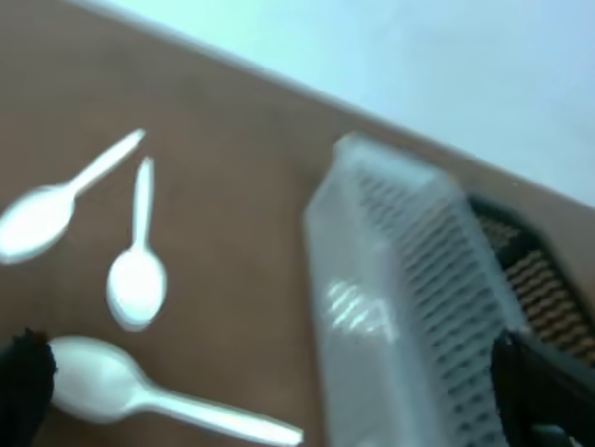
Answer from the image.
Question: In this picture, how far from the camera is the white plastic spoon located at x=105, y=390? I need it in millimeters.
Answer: approximately 262 mm

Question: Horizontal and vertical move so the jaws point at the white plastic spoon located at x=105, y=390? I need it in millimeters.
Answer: left by 90 mm and down by 144 mm

